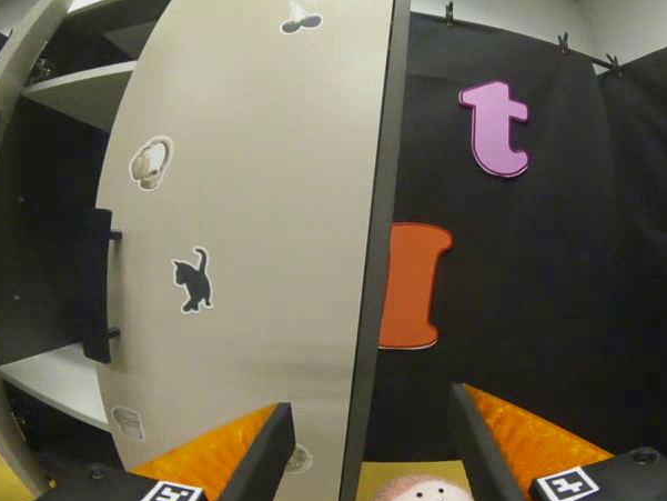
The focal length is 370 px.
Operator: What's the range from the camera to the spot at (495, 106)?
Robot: 71.1 cm
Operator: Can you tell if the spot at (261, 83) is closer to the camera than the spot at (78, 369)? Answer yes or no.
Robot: yes
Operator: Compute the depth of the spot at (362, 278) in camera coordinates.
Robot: 25.6 cm
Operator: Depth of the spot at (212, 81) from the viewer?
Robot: 25.0 cm
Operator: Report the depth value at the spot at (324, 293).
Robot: 25.6 cm
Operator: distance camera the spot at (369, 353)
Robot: 26.0 cm
